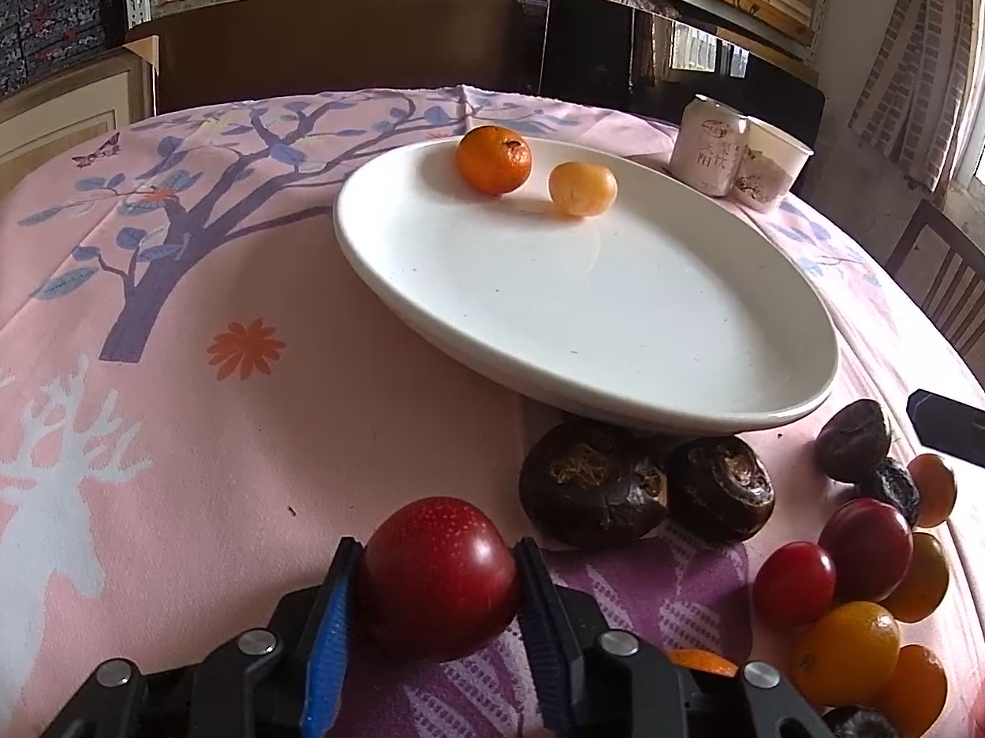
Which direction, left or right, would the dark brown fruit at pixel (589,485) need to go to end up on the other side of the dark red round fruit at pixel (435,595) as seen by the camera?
Left.
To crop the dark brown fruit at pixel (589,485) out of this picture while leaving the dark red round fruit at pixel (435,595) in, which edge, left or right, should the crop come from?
Right.
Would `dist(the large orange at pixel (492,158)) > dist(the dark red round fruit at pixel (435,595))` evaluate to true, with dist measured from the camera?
Yes.
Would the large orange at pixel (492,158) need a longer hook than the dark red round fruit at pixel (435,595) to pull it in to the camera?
Yes.
